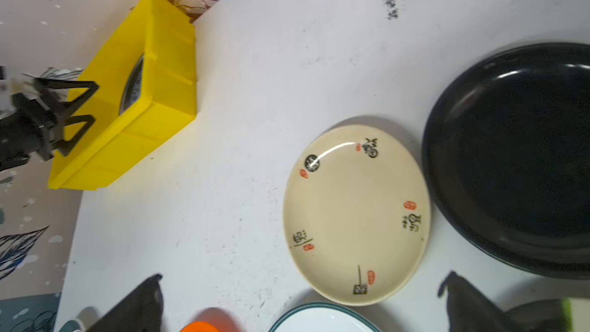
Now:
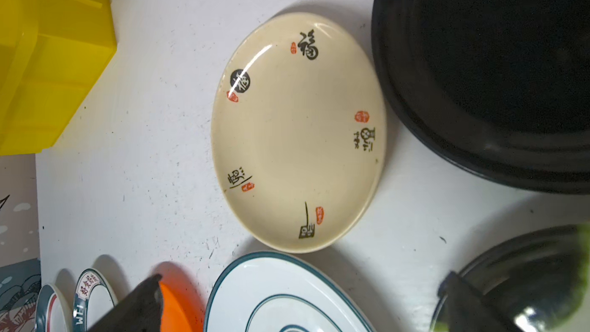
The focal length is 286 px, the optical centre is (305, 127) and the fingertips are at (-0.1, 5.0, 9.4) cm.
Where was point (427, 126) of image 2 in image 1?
[461, 219]
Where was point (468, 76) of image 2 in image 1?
[488, 189]
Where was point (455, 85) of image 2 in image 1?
[479, 194]
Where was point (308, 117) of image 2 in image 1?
[366, 199]
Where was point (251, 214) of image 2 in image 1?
[311, 269]
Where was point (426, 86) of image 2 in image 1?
[460, 191]
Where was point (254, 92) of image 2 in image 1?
[322, 173]
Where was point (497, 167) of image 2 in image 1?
[508, 254]
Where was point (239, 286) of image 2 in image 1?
out of view
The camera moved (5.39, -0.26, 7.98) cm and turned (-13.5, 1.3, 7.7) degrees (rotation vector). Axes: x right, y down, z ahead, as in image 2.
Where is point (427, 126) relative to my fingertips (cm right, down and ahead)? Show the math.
Match in image 1: (461, 219)
Lens distortion: small
Corrected for the turn = (461, 219) rotated by (13.5, -1.3, -7.7) degrees = (453, 128)
Parallax in x = 453 - 427 = 26 px
Pixels from centre = 453 - 305 = 148 px
Depth = (focal length * move right - pixels from centre * move ahead) / parallax = (286 * 5.39 - 148 * 7.98) / 26 = (1541.54 - 1181.04) / 26 = 360.5 / 26 = 13.9 cm
Right of the camera = (x - centre x) * depth / focal length = (427 - 305) * 13.9 / 286 = 5.9 cm
Down from the camera = (y - centre y) * depth / focal length = (126 - 127) * 13.9 / 286 = 0.0 cm
Offset = (right, down, depth) - fingertips = (5.9, 0.0, 13.9) - (-0.1, 5.0, 9.4) = (6.0, -5.0, 4.5) cm
Between the fingers? no
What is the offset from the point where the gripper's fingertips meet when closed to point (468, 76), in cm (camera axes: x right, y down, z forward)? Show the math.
Match in image 1: (488, 189)
Lens distortion: small, but non-square pixels can throw off triangulation
Estimated depth ≈ 14.1 cm
Right of the camera = (x - centre x) * depth / focal length = (468 - 305) * 14.1 / 286 = 8.0 cm
Down from the camera = (y - centre y) * depth / focal length = (76 - 127) * 14.1 / 286 = -2.5 cm
Offset = (right, down, depth) - fingertips = (8.0, -2.5, 14.1) - (-0.1, 5.0, 9.4) = (8.1, -7.5, 4.7) cm
Between the fingers? no
